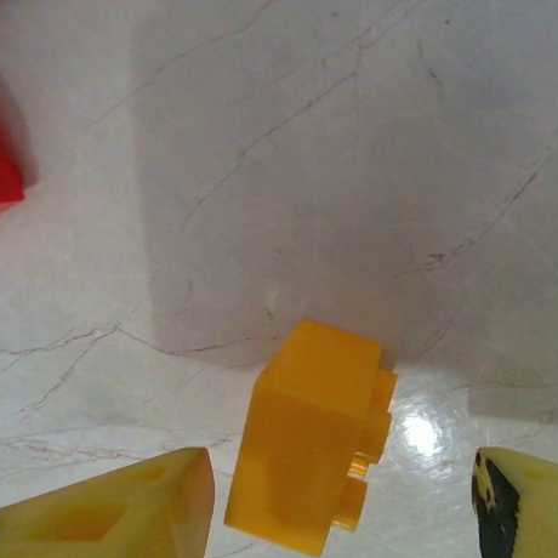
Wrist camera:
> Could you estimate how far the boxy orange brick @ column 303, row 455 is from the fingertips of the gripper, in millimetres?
17
